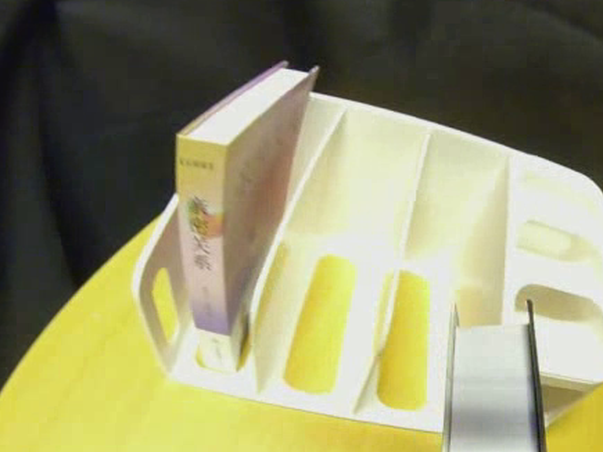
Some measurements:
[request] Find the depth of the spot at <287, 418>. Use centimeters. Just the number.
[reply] 32.4
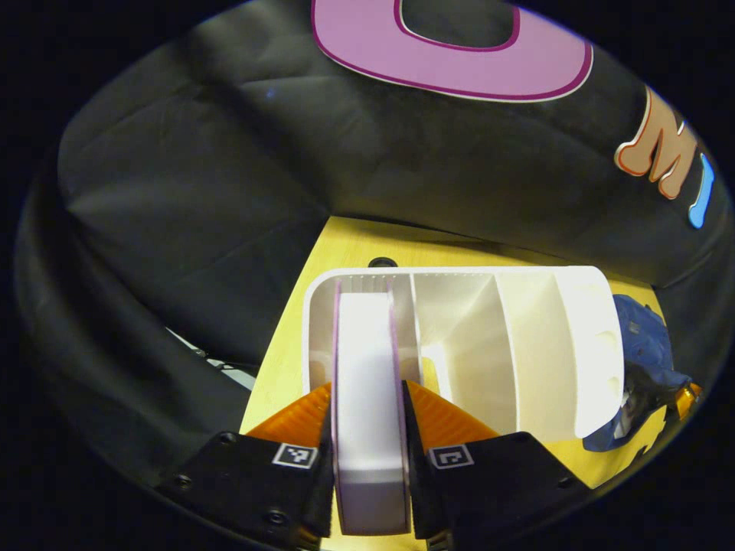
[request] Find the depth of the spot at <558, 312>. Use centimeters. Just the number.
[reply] 19.7
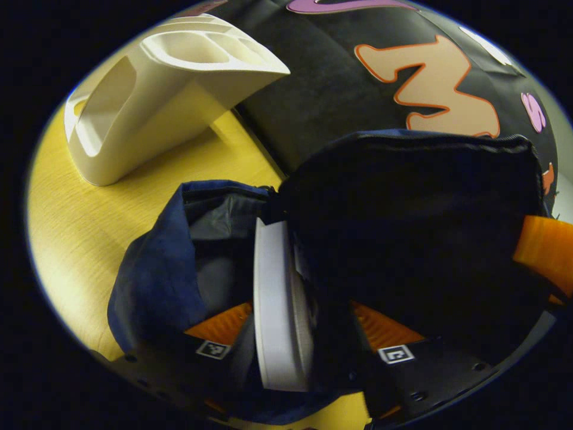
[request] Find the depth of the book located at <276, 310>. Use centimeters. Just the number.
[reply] 9.8
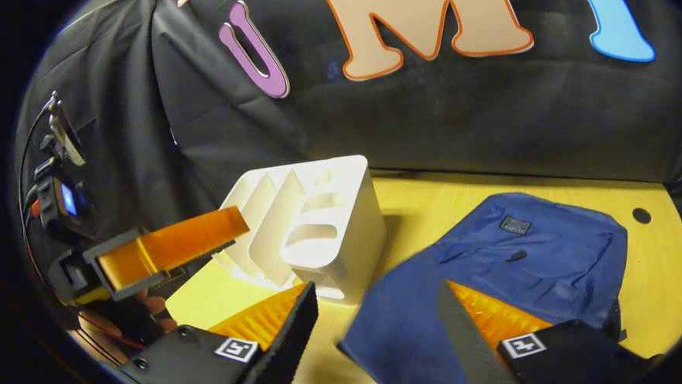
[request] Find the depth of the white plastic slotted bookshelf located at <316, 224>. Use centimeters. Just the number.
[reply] 38.3
